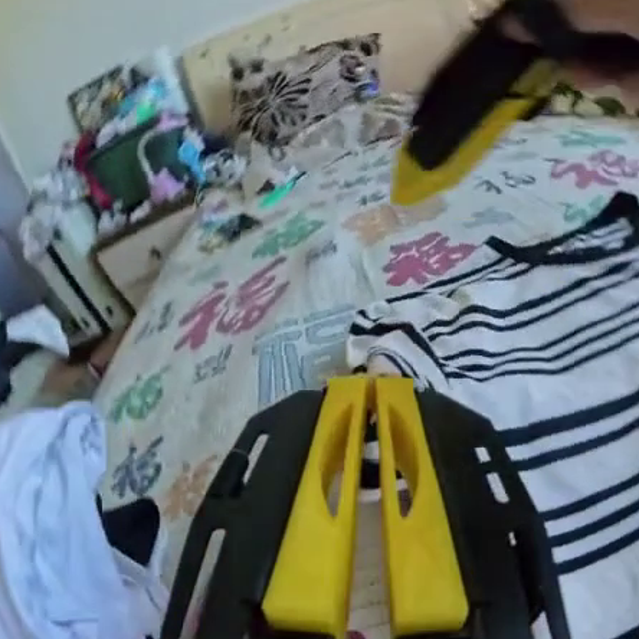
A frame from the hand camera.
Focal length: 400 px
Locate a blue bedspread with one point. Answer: Not in view
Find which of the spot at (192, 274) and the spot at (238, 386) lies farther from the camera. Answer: The spot at (192, 274)
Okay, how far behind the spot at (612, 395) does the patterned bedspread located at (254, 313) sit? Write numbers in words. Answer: Thirteen inches
